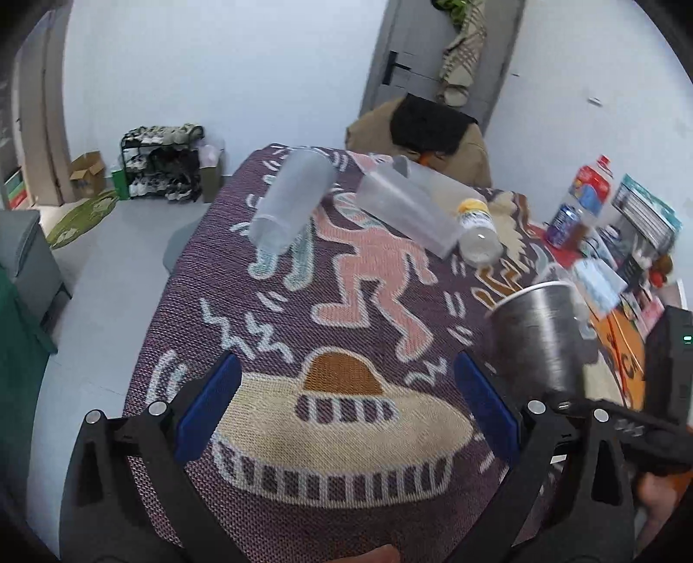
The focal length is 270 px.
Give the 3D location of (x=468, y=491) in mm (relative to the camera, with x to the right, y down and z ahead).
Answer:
(105, 183, 155)

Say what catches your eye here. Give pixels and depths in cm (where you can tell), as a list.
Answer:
- clear tumbler (407, 208)
- red-labelled bottle (589, 186)
- frosted cup (290, 203): 30.7 cm
- yellow-capped bottle (476, 231): 35.1 cm
- shoe rack (162, 162): 135.5 cm
- cloth (346, 303): 27.8 cm

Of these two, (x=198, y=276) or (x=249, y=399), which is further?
(x=198, y=276)

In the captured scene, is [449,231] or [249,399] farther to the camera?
[449,231]

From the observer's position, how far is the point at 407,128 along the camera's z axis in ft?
2.960

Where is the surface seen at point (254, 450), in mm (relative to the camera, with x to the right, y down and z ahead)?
(-67, 127, 157)

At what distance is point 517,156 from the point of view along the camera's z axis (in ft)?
4.016

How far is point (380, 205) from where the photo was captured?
374 mm

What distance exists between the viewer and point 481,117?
1441 mm

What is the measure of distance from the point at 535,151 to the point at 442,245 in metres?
1.335

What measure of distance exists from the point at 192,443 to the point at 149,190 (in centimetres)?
205.6

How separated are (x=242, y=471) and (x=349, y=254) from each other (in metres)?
0.266

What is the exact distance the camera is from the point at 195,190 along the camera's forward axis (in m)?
1.524

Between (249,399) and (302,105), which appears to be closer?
(249,399)

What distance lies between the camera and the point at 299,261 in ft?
1.007

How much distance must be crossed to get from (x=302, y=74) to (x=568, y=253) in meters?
1.628

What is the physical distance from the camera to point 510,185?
1319 mm

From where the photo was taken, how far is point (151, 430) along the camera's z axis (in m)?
0.052
